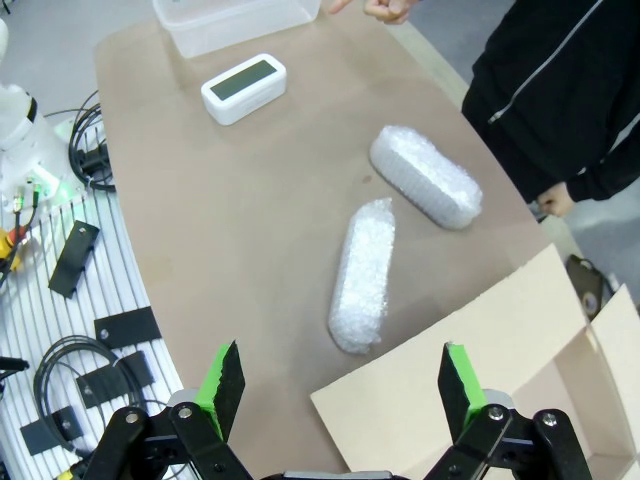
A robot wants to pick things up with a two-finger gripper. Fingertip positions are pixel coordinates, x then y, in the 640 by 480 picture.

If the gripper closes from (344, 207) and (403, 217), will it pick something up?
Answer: No

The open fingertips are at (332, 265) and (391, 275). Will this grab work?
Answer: Yes

